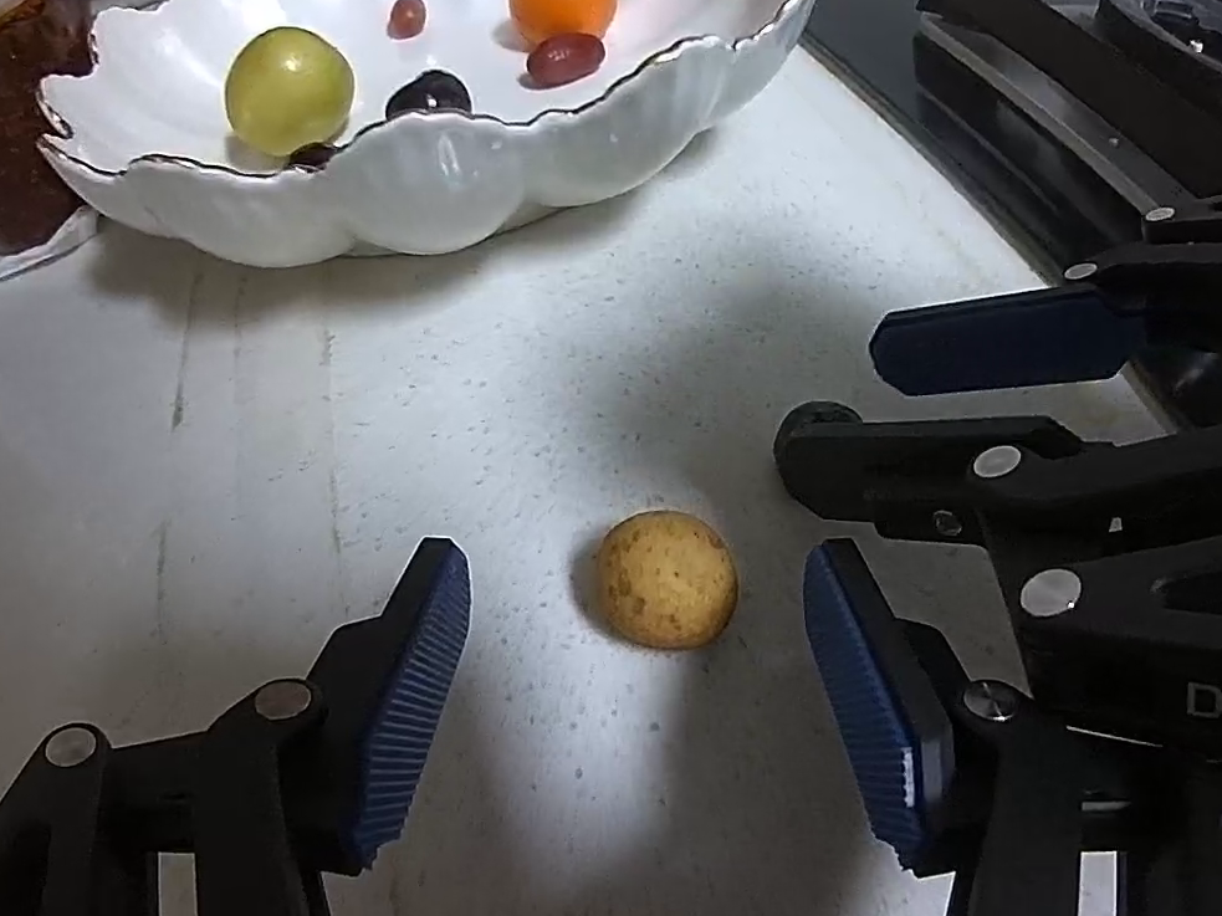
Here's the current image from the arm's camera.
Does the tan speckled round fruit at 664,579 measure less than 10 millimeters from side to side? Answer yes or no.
No
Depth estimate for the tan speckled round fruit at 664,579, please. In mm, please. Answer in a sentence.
Relative to the camera, the tan speckled round fruit at 664,579 sits at a depth of 130 millimeters.
